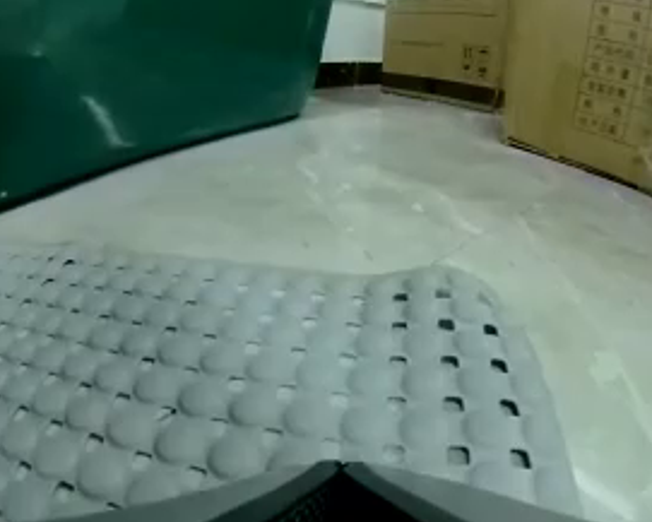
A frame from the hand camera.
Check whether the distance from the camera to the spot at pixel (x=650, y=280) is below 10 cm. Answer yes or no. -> no
